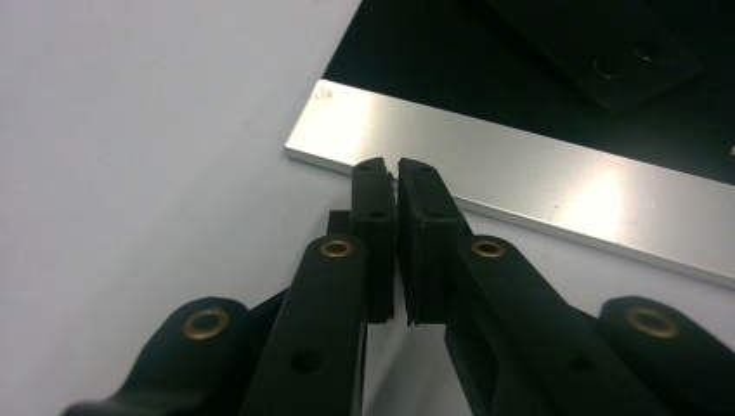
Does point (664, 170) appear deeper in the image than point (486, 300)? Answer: yes
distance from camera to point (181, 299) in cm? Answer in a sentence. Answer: It's roughly 10.5 cm from the lens.
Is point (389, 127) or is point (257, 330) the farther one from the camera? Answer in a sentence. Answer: Point (389, 127) is further away.
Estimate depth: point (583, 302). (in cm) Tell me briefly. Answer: 10.1 cm or so.
